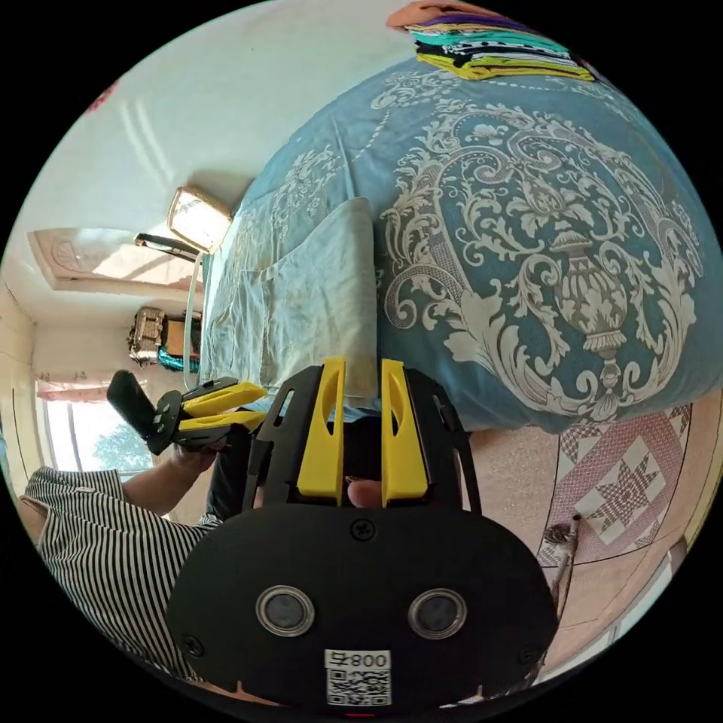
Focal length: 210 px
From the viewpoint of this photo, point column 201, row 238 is 123.1 cm away.
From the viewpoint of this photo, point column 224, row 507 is 50.7 cm away.
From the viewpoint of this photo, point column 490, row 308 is 23.0 cm away.
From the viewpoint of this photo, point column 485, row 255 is 23.3 cm away.
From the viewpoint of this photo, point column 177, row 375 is 337.4 cm away.
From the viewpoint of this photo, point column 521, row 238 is 20.2 cm away.
